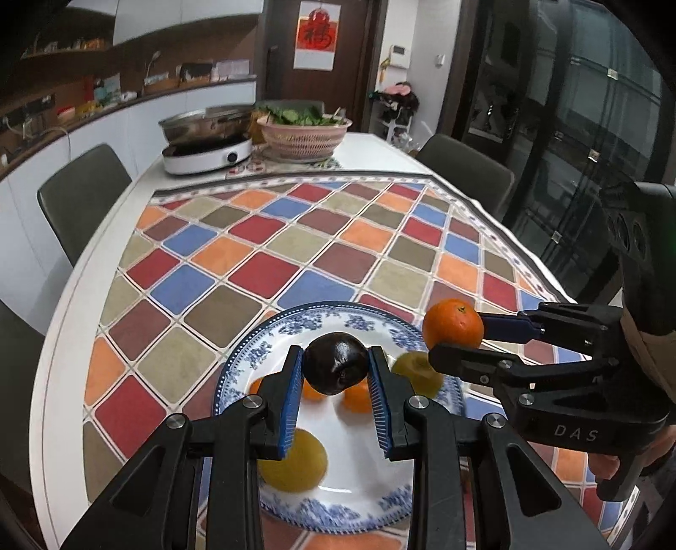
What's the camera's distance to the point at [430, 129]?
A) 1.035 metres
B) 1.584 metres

B)

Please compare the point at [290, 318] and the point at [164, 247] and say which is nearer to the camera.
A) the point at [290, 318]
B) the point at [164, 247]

A)

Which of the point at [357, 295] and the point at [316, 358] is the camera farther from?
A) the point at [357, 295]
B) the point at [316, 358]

A)

